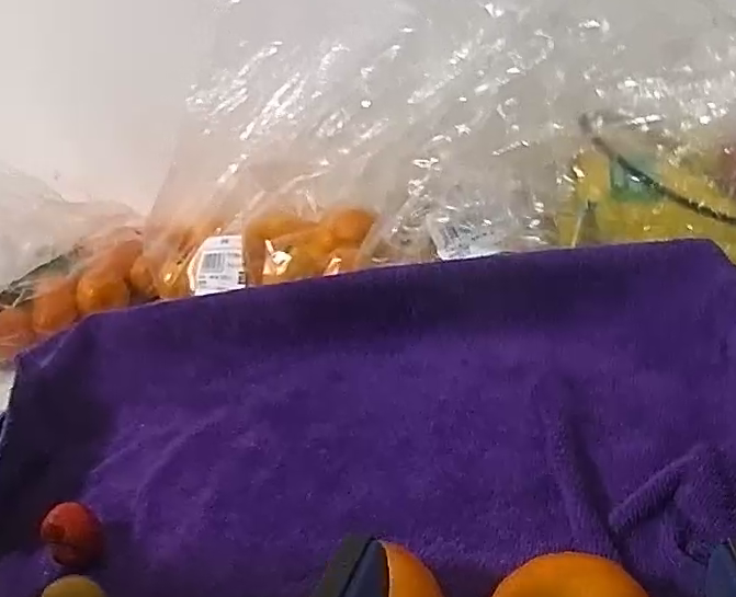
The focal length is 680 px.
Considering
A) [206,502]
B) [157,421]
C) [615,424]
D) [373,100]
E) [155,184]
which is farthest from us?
[155,184]

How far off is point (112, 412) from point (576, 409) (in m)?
0.228

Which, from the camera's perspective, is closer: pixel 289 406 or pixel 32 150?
pixel 289 406

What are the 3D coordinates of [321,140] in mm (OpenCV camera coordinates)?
(-30, -92, 393)

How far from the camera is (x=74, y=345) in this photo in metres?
0.347

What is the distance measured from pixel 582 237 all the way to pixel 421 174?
0.327 feet

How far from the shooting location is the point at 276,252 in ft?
1.226

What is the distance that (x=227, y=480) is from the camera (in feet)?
0.839

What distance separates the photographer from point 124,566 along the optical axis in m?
0.227

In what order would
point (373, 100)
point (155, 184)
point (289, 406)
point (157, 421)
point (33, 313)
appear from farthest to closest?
point (155, 184) → point (33, 313) → point (373, 100) → point (157, 421) → point (289, 406)

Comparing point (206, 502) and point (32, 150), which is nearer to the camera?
point (206, 502)

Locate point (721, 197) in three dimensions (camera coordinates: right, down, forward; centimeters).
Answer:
(15.7, -5.0, 27.5)

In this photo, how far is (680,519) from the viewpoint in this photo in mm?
170

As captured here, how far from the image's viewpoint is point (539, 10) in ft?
1.067

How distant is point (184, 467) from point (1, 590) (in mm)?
100

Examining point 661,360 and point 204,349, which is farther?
point 204,349

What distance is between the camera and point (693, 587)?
149mm

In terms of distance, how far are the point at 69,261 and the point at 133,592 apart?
0.989ft

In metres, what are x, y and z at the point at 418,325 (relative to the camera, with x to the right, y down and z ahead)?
(0.022, 0.012, 0.301)

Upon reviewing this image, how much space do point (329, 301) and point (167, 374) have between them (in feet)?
0.309

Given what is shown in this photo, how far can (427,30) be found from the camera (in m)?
0.367

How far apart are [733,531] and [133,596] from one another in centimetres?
19.7

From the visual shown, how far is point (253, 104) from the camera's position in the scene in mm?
397
